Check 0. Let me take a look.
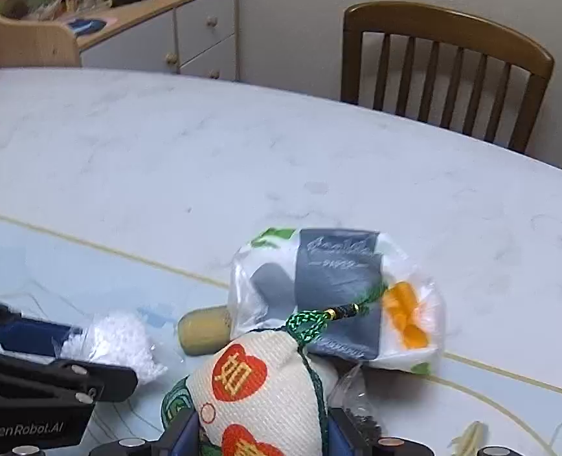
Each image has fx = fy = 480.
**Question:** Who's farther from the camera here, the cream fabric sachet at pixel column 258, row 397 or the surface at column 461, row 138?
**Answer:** the surface at column 461, row 138

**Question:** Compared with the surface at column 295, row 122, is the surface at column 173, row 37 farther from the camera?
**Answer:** yep

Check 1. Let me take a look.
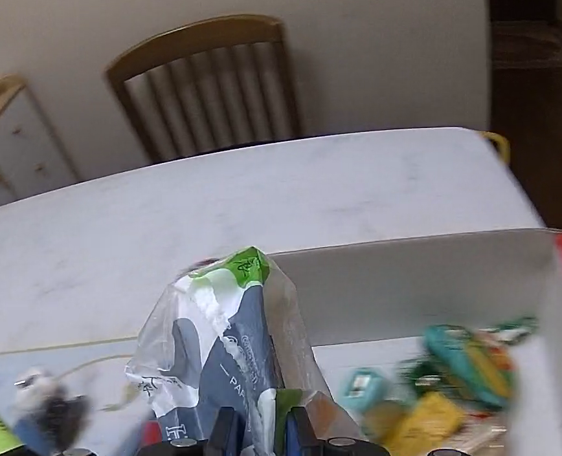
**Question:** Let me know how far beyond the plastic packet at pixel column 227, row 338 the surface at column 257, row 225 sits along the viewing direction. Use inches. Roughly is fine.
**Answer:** roughly 15 in

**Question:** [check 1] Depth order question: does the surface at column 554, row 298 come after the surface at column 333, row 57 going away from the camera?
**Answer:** nope

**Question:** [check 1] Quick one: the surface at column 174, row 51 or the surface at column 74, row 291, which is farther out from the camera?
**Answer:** the surface at column 174, row 51

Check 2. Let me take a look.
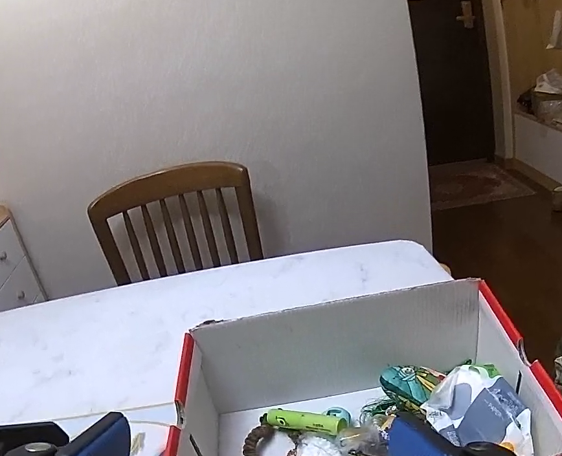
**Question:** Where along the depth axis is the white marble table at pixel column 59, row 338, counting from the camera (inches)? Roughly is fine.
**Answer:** roughly 26 in

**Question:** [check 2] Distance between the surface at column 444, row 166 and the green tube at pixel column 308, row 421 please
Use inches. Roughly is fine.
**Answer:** roughly 117 in

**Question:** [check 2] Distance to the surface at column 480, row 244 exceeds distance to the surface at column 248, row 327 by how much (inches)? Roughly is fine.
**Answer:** roughly 69 in

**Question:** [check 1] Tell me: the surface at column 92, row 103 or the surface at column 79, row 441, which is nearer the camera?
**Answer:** the surface at column 79, row 441

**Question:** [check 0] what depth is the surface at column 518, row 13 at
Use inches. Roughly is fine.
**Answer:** roughly 36 in

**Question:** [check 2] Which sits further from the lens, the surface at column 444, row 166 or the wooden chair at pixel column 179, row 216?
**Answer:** the surface at column 444, row 166

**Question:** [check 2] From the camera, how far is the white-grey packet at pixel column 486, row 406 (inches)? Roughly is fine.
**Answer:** roughly 13 in

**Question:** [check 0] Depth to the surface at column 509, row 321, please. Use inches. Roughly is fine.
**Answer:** roughly 12 in

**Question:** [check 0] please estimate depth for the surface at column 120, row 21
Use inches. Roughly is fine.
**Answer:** roughly 30 in

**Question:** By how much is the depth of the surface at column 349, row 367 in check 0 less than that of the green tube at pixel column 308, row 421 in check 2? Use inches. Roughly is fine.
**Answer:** 7 in

